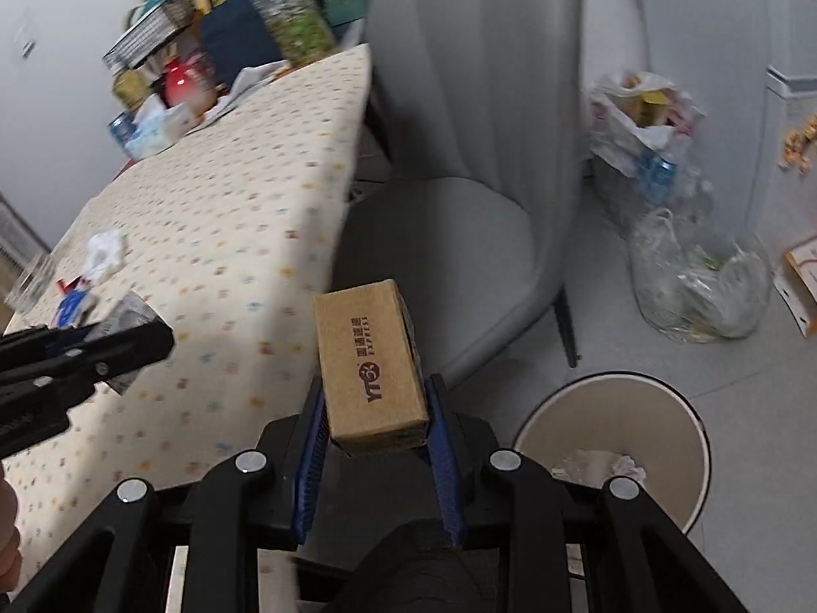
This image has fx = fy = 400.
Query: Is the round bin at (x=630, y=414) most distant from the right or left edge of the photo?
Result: Left.
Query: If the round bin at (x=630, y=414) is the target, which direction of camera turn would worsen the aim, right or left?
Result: Left.
